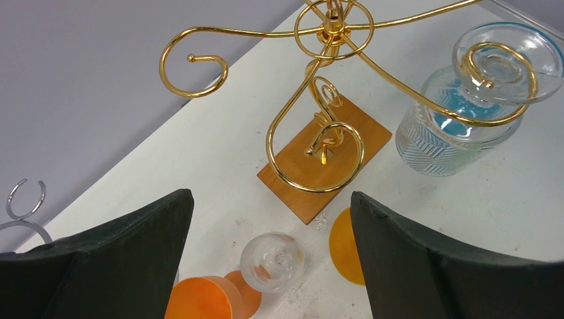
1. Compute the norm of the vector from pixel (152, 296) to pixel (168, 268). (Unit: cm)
1.5 cm
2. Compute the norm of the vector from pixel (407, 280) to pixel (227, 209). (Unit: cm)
45.0 cm
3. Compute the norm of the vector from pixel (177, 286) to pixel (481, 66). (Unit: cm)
34.3 cm
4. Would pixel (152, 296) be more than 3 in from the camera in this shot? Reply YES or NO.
YES
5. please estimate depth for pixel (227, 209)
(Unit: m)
0.509 m
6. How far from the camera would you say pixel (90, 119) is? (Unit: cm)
46.9 cm
